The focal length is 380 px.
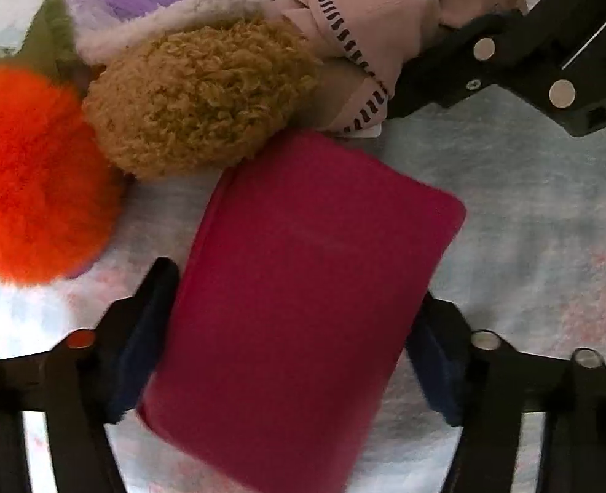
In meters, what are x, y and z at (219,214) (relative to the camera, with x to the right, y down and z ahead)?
(-0.021, -0.008, 0.094)

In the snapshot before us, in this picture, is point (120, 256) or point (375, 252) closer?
point (375, 252)

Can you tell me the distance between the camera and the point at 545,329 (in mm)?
107

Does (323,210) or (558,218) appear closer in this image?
(323,210)

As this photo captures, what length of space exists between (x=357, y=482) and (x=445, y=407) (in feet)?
0.17

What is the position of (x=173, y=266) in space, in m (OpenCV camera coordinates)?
(-0.037, 0.007, 0.105)

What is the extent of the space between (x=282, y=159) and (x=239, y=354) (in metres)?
0.05

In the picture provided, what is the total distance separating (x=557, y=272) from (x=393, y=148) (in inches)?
2.86

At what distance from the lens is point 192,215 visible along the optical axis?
0.11m

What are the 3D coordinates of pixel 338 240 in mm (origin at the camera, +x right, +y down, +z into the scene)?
(8, -1, 87)

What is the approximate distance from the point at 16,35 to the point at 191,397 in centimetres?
15.9

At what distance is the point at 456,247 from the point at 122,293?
103 millimetres

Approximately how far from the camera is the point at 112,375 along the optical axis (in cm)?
6.9

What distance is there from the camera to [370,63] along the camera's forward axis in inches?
3.10

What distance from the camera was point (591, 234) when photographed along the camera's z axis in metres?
0.11

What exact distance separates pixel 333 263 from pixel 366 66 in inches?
1.82

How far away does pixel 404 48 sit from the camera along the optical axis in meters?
0.08

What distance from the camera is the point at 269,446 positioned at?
89 millimetres

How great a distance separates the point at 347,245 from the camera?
0.285 ft

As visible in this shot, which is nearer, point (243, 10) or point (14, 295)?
point (243, 10)

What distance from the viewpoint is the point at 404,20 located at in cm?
7.8
